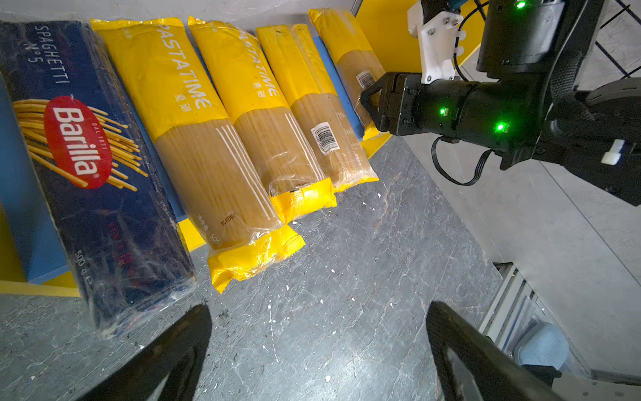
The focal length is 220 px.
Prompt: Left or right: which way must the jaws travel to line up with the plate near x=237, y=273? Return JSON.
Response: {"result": null}

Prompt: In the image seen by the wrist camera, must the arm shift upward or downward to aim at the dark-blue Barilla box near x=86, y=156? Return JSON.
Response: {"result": "up"}

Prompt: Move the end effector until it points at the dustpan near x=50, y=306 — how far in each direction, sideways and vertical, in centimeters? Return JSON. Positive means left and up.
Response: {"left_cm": null, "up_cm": null}

